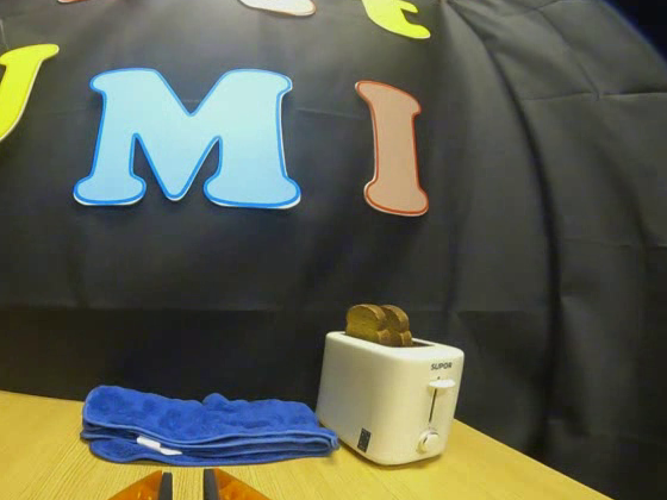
distance camera to the surface at (87, 331): 49 cm
straight-line distance the surface at (411, 273) to the surface at (187, 337): 44 cm
deeper object, the surface at (2, 316) vs the surface at (411, 273): The surface at (411, 273)
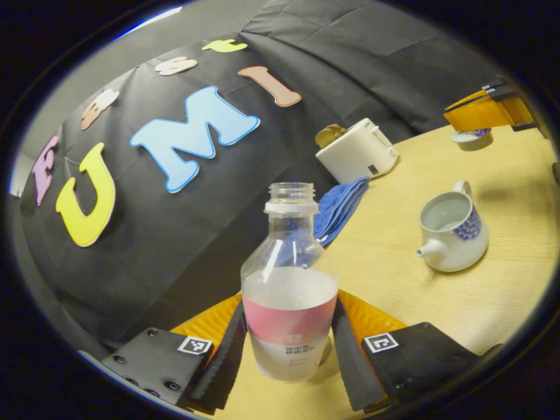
distance camera to the surface at (151, 202): 46 cm
straight-line distance the surface at (260, 326) to the surface at (326, 293): 5 cm
deeper object, the surface at (200, 167) vs the surface at (291, 247): The surface at (200, 167)
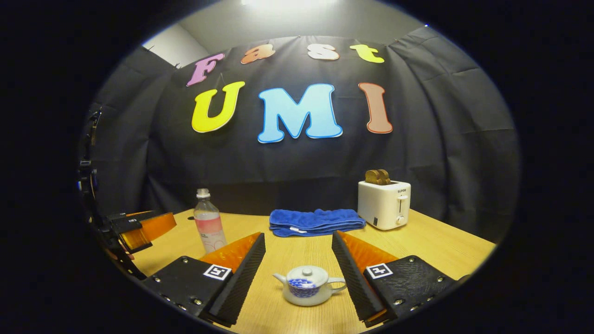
distance camera to the surface at (172, 151): 66 cm
straight-line distance the surface at (172, 151) to the surface at (369, 163): 111 cm
deeper object, the surface at (266, 224) vs the surface at (240, 76): The surface at (240, 76)
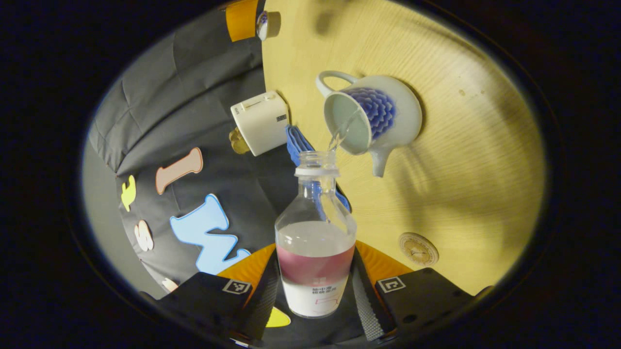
distance camera to the surface at (275, 214): 53 cm
straight-line distance the surface at (275, 214) to the surface at (394, 102): 53 cm
deeper object, the surface at (394, 102) vs the surface at (426, 179): The surface at (426, 179)
